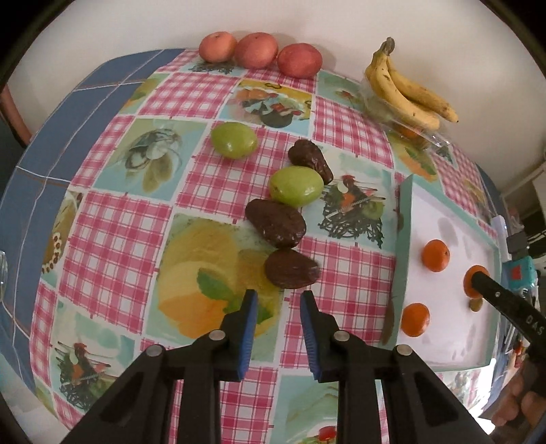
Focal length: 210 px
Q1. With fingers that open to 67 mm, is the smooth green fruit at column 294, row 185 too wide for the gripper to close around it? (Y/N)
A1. N

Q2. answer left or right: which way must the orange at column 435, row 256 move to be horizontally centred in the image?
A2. left

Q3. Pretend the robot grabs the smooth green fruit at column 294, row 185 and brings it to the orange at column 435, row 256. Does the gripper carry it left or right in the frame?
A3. right

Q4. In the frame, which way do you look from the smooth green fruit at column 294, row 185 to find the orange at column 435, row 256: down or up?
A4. down

